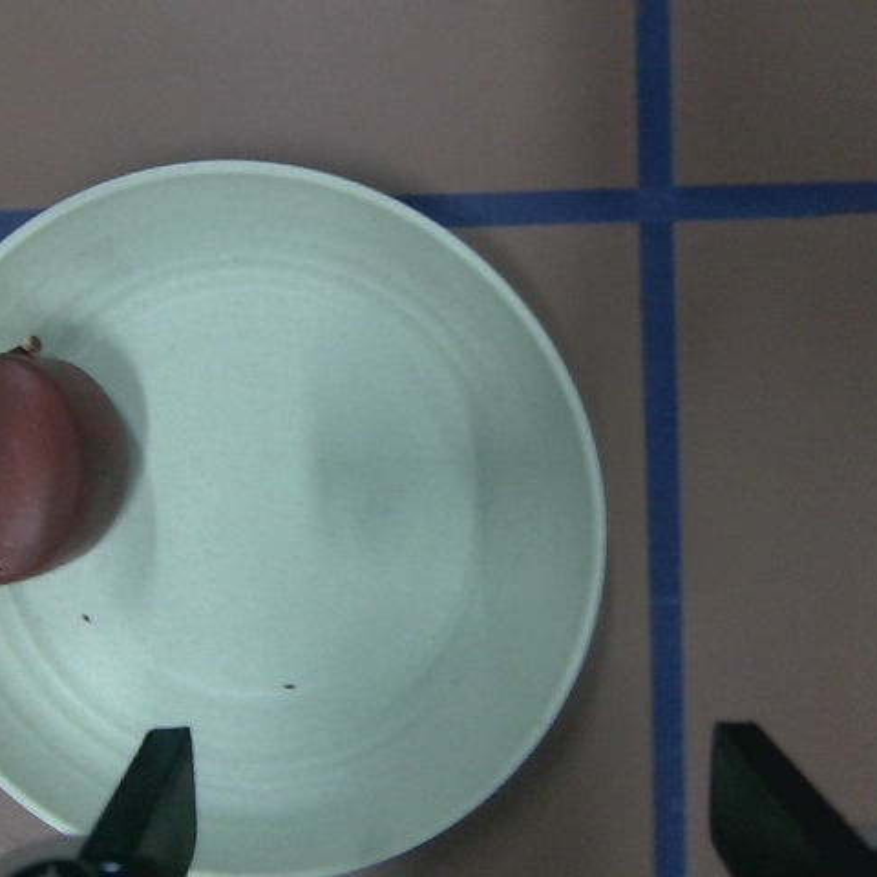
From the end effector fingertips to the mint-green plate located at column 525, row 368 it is 10.8 cm.
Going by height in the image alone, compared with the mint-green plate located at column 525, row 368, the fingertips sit lower.
